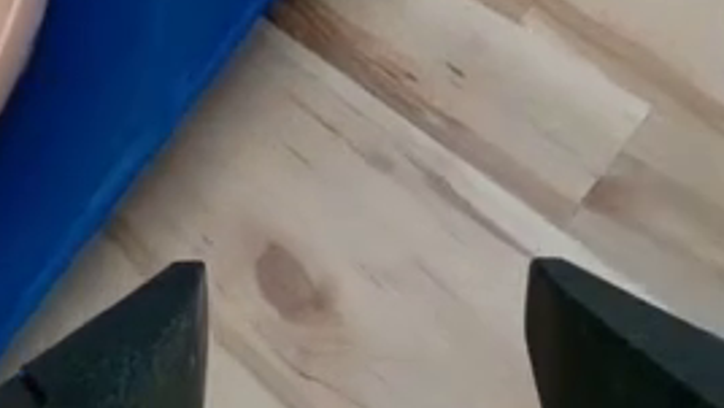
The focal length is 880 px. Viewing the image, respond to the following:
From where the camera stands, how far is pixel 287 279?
0.949ft

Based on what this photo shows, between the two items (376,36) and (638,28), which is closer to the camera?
(638,28)

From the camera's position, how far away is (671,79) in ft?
0.843

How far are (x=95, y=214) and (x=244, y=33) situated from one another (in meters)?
0.081

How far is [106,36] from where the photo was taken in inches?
13.39

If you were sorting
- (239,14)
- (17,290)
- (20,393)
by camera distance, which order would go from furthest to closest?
(17,290) > (239,14) > (20,393)

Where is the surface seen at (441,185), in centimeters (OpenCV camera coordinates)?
(2.4, -0.6, 27.6)

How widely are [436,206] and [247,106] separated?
0.081 m

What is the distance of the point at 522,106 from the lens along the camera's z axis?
27.1 cm

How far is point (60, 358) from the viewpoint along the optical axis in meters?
0.075

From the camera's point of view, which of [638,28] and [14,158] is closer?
[638,28]

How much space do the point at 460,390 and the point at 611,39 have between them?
113 millimetres

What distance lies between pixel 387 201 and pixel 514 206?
0.133ft

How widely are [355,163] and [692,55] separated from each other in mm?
106

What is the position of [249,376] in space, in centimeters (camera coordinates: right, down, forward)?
(-3.7, 5.5, 28.6)

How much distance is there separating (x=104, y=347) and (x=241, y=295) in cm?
21.7

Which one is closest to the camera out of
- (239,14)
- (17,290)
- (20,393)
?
(20,393)

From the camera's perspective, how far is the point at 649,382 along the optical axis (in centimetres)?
7.9

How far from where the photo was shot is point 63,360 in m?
0.075

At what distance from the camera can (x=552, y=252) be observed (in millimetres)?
259

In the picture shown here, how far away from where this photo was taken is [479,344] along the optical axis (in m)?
0.261

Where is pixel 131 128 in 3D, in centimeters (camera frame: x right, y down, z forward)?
(-8.7, -2.9, 32.4)
